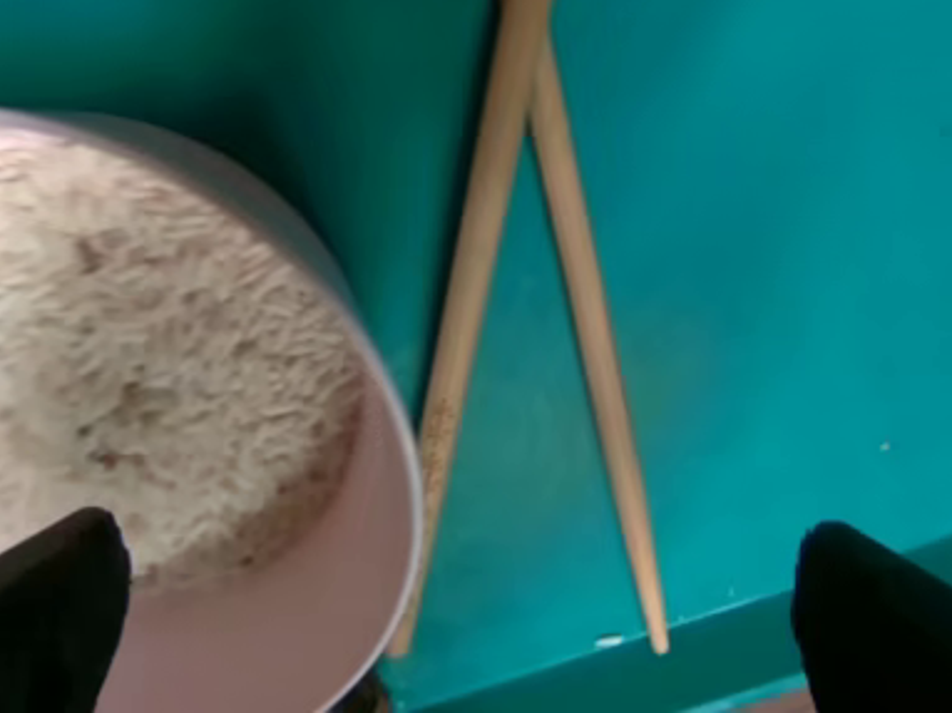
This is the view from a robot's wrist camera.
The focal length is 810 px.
From the viewpoint of this photo, the teal serving tray seen at 861,145 is 0.15 meters away.
To line up on the teal serving tray seen at 861,145, the camera view shows the gripper should go up.
From the hand's current position, the teal serving tray seen at 861,145 is to the right.
